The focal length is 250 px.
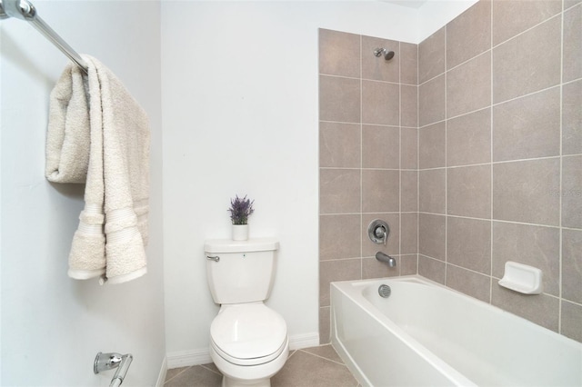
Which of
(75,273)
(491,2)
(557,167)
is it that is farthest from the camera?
(491,2)

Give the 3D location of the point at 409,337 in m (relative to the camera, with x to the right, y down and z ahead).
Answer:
(0.51, 0.62, 1.09)

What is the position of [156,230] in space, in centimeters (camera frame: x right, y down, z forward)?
(-73, 20, 137)

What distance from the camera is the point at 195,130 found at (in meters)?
1.52

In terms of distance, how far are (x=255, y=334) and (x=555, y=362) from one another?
124cm

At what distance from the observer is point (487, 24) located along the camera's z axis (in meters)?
1.36

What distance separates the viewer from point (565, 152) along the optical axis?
105 cm

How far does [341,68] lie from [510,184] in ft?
3.89

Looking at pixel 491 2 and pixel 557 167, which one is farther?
pixel 491 2

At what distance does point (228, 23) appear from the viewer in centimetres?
154

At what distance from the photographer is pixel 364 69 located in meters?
1.73

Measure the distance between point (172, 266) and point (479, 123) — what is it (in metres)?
1.95

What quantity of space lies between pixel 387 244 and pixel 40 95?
1.84 meters

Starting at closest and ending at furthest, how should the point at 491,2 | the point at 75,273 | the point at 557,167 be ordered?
the point at 75,273 → the point at 557,167 → the point at 491,2

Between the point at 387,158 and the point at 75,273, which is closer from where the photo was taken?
the point at 75,273

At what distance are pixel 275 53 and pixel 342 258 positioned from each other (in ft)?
4.67

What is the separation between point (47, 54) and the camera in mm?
553

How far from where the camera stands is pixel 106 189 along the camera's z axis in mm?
526

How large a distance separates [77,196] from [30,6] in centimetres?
44

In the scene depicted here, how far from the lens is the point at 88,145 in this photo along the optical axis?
1.81 ft

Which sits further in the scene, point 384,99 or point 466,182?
point 384,99

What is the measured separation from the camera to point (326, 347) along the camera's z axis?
169 cm

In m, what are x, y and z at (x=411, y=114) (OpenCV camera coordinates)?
(0.87, -0.58, 1.83)
